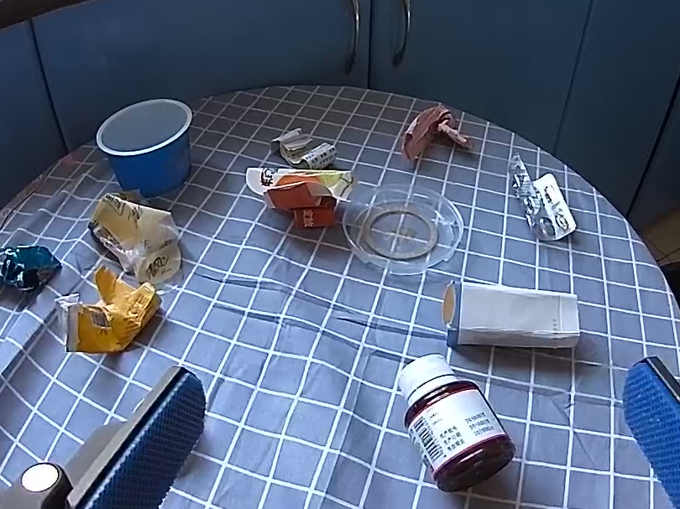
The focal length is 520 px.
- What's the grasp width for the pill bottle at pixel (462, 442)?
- 40 mm.
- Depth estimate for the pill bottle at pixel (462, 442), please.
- 225 mm.
